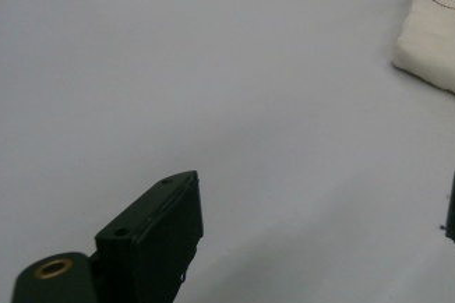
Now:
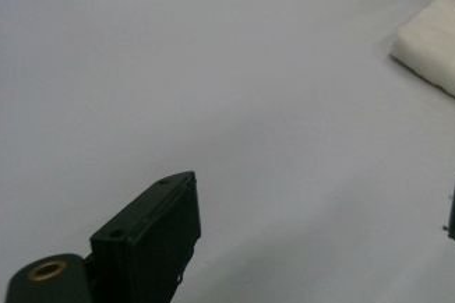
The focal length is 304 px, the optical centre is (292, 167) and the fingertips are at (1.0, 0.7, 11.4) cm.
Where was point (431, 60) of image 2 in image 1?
[440, 68]
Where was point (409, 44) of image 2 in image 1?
[413, 55]
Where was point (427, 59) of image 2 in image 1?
[436, 67]
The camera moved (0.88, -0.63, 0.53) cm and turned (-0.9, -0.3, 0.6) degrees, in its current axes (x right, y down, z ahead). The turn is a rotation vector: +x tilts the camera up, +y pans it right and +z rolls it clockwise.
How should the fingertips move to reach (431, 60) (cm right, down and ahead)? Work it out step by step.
Match in image 1: (440, 68)
Lens distortion: small, but there's too little parallax to triangulate reliably
Depth by eye ≈ 20.6 cm
Right of the camera ≈ 9.6 cm
Down from the camera ≈ -7.3 cm
Offset = (right, down, depth) - fingertips = (9.6, -7.3, 20.6) - (1.0, 0.7, 11.4) = (8.6, -8.0, 9.2) cm
Would the fingertips close on that exact spot? no
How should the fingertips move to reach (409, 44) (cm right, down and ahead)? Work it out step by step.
Match in image 1: (413, 55)
Lens distortion: small
Corrected for the turn = (413, 55) rotated by (0.9, 0.3, -0.6) degrees = (414, 48)
Disparity in x = 414 - 409 = 5 px, too small to triangulate
Depth by eye ≈ 21.1 cm
Right of the camera = (x - centre x) * depth / focal length = (409 - 292) * 21.1 / 304 = 8.1 cm
Down from the camera = (y - centre y) * depth / focal length = (44 - 167) * 21.1 / 304 = -8.5 cm
Offset = (right, down, depth) - fingertips = (8.1, -8.5, 21.1) - (1.0, 0.7, 11.4) = (7.1, -9.2, 9.7) cm
Would the fingertips close on that exact spot? no
